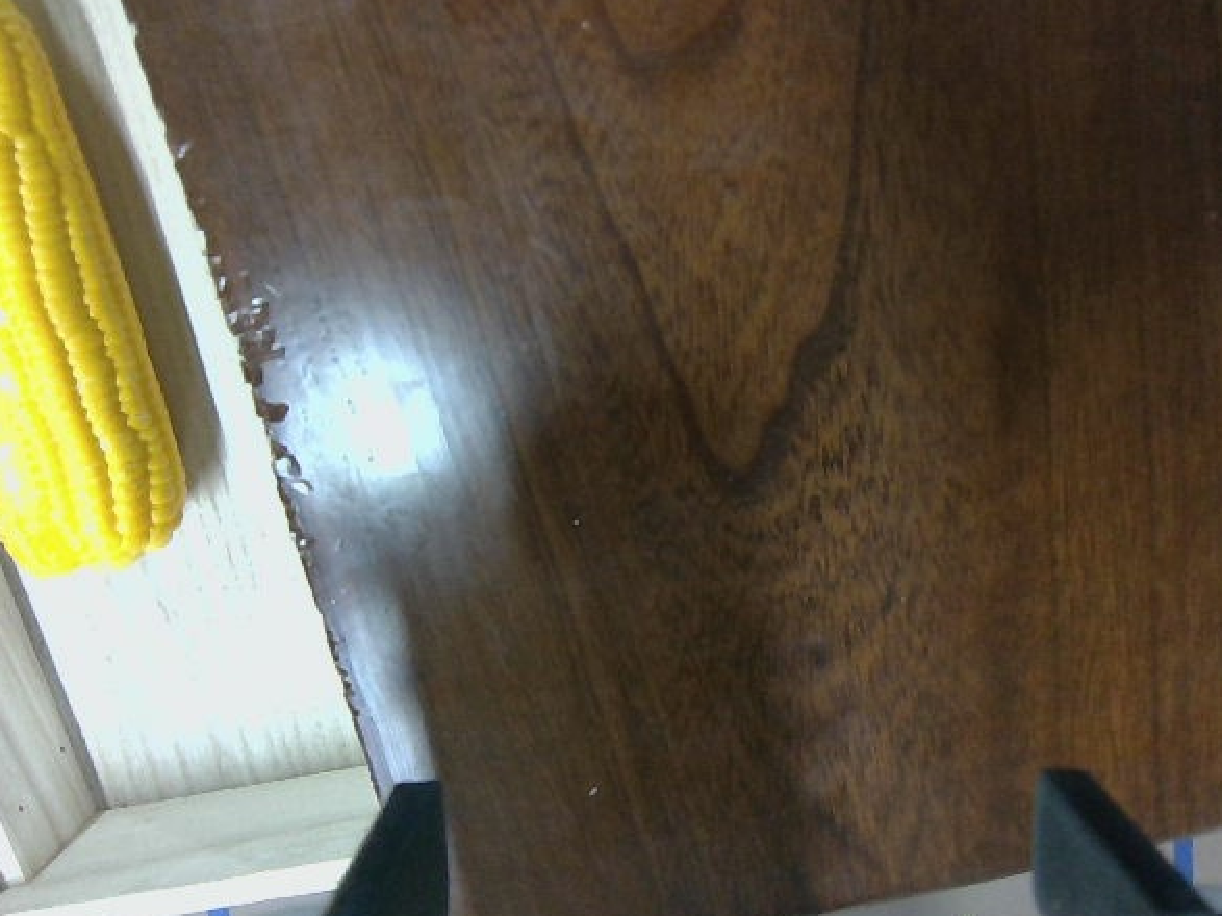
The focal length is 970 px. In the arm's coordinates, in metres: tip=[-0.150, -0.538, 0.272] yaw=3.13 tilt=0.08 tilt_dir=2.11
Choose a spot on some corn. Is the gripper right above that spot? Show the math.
Corn: at (84, 473)
Where the gripper would land: (700, 648)
Error right in the picture ≈ -0.159 m
Error up in the picture ≈ 0.038 m
Picture right, in the arm's axes = (cos(yaw), sin(yaw)) = (cos(3.13), sin(3.13)) = (-1.000, 0.012)
Picture up, in the arm's axes = (-sin(yaw), cos(yaw)) = (-0.012, -1.000)
Move = error right · picture right + error up · picture up = -0.159 · (-1.000, 0.012) + 0.038 · (-0.012, -1.000) = (0.159, -0.040) m
Target = tip + move = (-0.150, -0.538) + (0.159, -0.040) = (0.009, -0.578) m
Distance to move = √(0.159² + (-0.040)²) = 0.164 m
Lined up (within 0.02 m)? 0.164 ≥ 0.02, so no
